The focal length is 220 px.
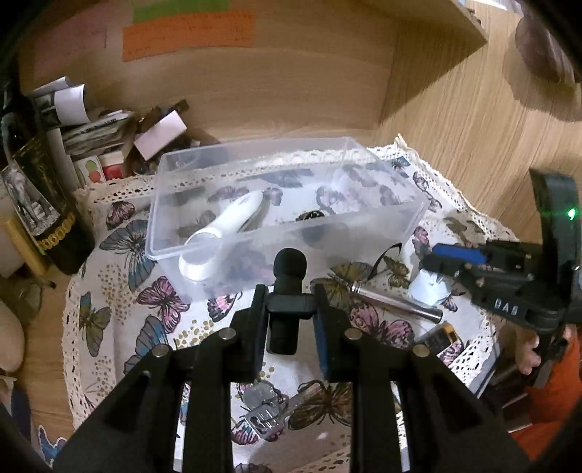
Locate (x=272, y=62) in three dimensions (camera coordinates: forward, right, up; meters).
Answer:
(0.289, -0.031, 0.287)

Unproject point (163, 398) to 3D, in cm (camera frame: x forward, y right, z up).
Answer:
(4.4, -3.8, -4.8)

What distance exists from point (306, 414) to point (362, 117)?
531mm

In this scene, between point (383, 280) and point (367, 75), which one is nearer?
point (383, 280)

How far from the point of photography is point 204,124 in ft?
1.050

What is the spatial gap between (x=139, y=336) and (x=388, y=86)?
0.607m

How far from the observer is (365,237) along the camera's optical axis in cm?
20.0

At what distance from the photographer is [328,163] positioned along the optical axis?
0.324 metres

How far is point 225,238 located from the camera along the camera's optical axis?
13.7 centimetres

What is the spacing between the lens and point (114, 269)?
0.178 m

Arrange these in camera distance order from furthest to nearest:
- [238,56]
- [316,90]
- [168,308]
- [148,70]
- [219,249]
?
[316,90] → [238,56] → [148,70] → [168,308] → [219,249]

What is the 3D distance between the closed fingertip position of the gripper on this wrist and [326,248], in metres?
0.069

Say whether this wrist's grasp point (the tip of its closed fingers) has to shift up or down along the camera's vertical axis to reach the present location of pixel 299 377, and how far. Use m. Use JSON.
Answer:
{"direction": "down", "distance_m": 0.072}

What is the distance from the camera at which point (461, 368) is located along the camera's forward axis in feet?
0.454

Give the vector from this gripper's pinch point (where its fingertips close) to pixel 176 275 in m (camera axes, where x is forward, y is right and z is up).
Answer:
(0.013, -0.082, 0.006)

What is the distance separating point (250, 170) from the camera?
327 millimetres

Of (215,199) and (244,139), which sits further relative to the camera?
(244,139)

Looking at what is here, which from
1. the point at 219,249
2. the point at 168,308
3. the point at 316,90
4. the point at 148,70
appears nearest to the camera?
the point at 219,249

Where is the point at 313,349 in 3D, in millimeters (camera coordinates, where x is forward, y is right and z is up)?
(161, 18, -91)

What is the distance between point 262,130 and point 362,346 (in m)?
0.392

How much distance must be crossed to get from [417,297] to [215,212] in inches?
9.82

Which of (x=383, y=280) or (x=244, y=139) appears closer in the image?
(x=383, y=280)

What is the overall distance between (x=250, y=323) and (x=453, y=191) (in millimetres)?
427

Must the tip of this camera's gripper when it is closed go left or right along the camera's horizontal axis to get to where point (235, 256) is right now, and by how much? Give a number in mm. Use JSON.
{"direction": "left", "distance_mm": 38}

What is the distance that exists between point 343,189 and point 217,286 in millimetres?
241

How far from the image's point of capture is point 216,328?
16.4 cm

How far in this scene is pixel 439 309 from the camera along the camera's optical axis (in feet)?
0.597
